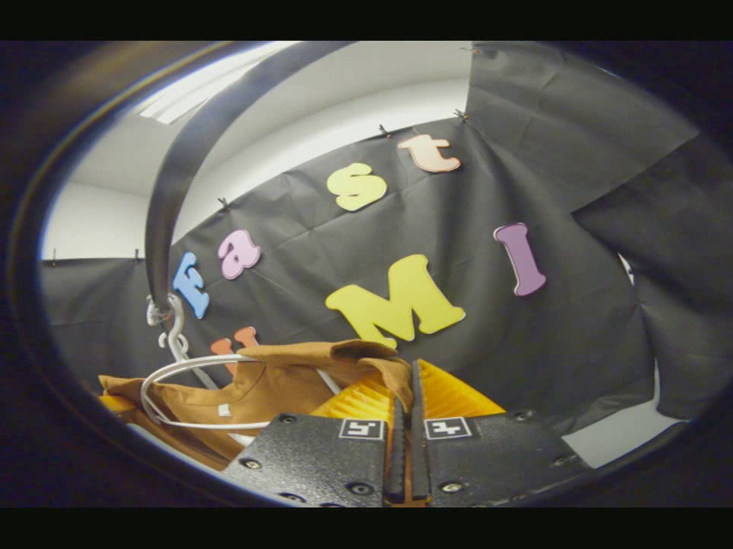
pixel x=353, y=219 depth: 104.5 cm.
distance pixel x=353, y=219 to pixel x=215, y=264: 85.3 cm.
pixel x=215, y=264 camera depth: 125.0 cm.
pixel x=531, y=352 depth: 80.6 cm.
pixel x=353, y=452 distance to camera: 5.8 cm.
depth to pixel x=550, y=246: 80.7 cm.
